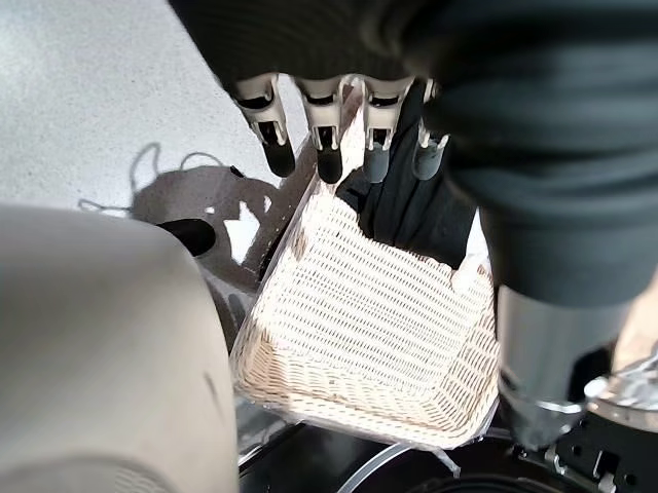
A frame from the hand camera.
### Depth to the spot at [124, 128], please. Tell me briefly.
547 mm or so.

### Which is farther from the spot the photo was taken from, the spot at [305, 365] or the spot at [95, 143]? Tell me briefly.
Farther: the spot at [95, 143]

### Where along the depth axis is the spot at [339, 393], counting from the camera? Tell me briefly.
Roughly 378 mm.

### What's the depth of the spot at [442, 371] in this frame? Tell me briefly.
That's 458 mm.

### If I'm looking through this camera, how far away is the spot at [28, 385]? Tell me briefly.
The spot at [28, 385] sits about 113 mm away.

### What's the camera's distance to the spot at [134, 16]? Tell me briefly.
About 527 mm.

